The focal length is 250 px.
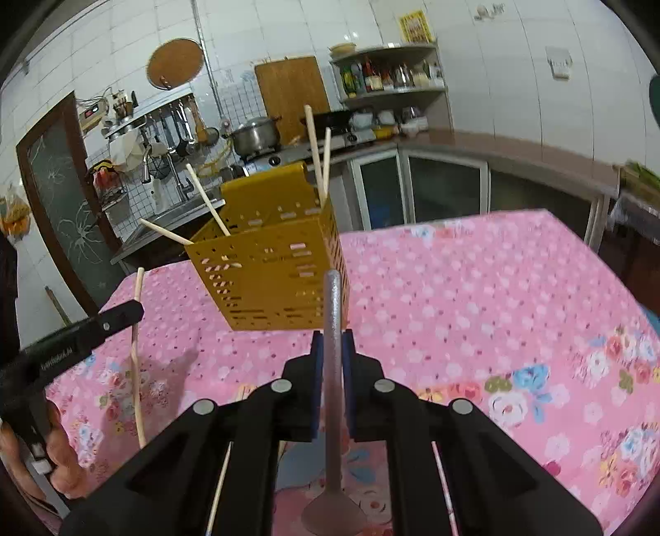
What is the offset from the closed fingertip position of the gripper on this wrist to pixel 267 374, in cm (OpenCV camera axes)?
(-6.6, 6.9, 10.9)

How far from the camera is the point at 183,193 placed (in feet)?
4.008

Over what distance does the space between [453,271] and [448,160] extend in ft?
2.959

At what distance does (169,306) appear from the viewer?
0.383 metres

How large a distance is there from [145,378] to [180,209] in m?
1.101

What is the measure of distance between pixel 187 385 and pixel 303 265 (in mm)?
197

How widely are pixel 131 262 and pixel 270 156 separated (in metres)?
0.809

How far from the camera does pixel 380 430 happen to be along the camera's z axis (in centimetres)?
6.3

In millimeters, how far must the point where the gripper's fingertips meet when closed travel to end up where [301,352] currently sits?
136

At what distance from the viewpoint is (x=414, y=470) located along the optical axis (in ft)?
0.135

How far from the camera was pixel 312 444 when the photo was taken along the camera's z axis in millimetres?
172

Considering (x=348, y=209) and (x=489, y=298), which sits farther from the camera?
(x=348, y=209)

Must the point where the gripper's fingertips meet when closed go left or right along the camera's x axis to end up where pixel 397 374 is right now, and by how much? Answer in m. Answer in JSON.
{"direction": "right", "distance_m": 0.059}

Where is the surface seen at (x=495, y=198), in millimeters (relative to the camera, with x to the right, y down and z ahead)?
(682, -301, 862)

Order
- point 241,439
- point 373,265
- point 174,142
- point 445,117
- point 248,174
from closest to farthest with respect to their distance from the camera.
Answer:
1. point 241,439
2. point 373,265
3. point 248,174
4. point 174,142
5. point 445,117

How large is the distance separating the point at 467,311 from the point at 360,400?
0.225 metres

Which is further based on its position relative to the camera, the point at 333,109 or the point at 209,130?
the point at 333,109

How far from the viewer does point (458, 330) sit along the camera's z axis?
0.230 meters

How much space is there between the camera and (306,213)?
0.928 feet

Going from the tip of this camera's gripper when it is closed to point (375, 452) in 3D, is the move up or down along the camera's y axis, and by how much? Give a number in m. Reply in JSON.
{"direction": "down", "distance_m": 0.102}

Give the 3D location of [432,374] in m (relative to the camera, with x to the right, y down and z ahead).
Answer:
(0.090, 0.092, 0.199)

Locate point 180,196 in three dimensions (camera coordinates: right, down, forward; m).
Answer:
(-0.857, -0.428, 1.222)

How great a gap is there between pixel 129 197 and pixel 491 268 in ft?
5.776

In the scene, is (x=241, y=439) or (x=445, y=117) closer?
(x=241, y=439)

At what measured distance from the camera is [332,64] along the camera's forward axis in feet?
4.420

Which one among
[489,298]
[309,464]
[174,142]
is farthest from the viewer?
[174,142]

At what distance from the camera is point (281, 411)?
2.67 inches
